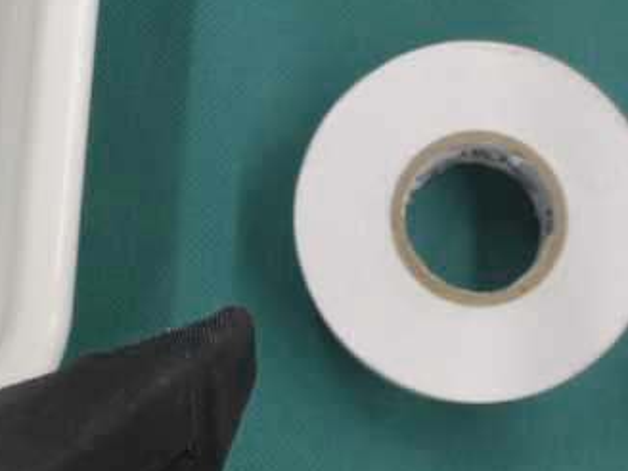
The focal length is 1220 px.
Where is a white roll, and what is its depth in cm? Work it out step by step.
Location: (504, 106)
Opposite edges: (477, 43), (477, 401)
Apparent size = 401 - 43 = 358 px
Physical size: about 7.5 cm
Distance from the camera = focal length * physical size / apparent size = 1220 * 7.5 / 358 = 25.6 cm
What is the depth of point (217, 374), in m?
0.149
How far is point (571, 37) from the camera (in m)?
0.278
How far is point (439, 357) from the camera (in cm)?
24.9
